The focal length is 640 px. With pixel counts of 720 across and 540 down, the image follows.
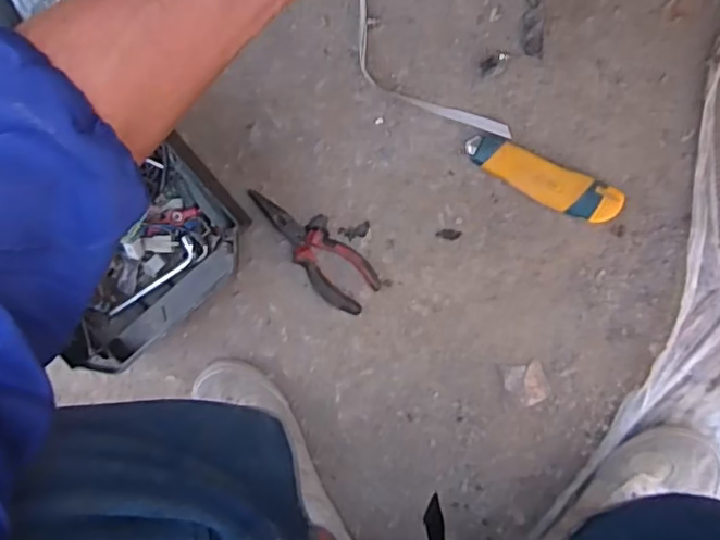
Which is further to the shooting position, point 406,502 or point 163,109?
point 406,502

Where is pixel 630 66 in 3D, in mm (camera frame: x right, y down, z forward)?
(259, -197, 629)

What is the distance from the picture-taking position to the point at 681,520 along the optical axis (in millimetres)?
458

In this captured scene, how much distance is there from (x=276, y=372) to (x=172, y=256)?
6.26 inches

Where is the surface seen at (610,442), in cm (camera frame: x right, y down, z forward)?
(25.1, 17.4, 66.1)

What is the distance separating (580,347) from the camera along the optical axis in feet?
2.149

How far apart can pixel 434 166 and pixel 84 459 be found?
0.446 m

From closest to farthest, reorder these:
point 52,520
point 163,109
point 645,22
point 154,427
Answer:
point 52,520 < point 163,109 < point 154,427 < point 645,22

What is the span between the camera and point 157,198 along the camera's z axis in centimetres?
62.0

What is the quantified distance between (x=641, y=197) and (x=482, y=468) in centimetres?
31.5

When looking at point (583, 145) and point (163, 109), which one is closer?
point (163, 109)

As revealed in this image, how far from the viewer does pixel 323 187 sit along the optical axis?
63.8cm

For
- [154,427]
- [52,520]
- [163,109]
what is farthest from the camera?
[154,427]

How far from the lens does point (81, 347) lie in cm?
58.4

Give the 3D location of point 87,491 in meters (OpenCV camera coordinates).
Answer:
(-0.112, 0.091, 0.256)

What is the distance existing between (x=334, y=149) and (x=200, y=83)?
1.141 ft

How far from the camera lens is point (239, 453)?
49.2 centimetres

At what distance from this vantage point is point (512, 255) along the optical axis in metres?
0.645

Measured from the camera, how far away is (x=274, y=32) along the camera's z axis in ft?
2.028

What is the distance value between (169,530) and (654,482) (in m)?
0.511

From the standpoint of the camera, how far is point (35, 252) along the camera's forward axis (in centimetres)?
26.3

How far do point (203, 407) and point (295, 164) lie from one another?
270 mm
